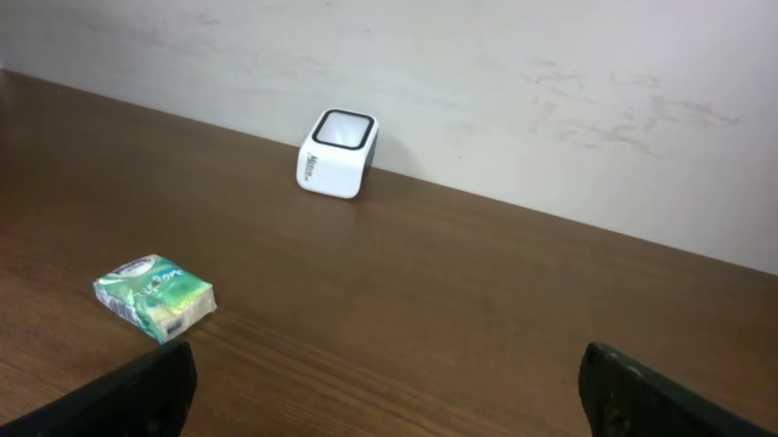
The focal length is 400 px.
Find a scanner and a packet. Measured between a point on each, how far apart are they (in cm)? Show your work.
Scanner: at (337, 154), depth ≈ 52.4 cm
Packet: at (154, 298), depth ≈ 29.4 cm
Difference in the image plane ≈ 18.0 cm
Depth difference = 52.4 − 29.4 = 23.0 cm
Total distance = √(difference in the image plane² + depth difference²) = √(18.0² + 23.0²) = 29.2 cm
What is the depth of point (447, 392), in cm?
29.6
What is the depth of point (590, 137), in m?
0.542
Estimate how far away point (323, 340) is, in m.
0.323
